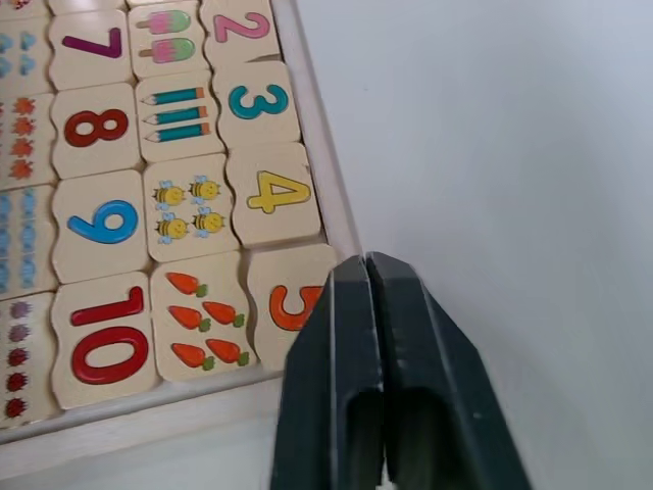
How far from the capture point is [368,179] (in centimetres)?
14.3

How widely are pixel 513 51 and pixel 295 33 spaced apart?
93mm

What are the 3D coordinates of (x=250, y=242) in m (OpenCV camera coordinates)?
(-0.023, 0.002, 0.128)

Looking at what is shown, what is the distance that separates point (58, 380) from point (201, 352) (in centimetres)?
4.1

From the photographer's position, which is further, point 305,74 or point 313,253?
point 305,74

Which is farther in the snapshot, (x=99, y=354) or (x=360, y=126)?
(x=360, y=126)

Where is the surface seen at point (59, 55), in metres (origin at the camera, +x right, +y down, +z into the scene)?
(-0.099, -0.068, 0.149)

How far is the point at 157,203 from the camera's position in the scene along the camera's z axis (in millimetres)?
131

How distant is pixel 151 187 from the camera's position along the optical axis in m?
0.133

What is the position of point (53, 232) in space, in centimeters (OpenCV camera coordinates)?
(-8.6, -0.1, 12.7)

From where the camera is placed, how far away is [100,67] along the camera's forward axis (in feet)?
0.485

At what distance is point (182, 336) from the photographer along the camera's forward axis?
0.382 feet

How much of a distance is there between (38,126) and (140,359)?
9.2 centimetres

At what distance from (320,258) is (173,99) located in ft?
0.264

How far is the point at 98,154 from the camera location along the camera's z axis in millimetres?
136

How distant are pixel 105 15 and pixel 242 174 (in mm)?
91

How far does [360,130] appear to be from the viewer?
149mm

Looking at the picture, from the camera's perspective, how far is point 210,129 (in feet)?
0.468

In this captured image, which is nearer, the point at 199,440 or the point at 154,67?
the point at 199,440

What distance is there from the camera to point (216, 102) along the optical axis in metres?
0.148
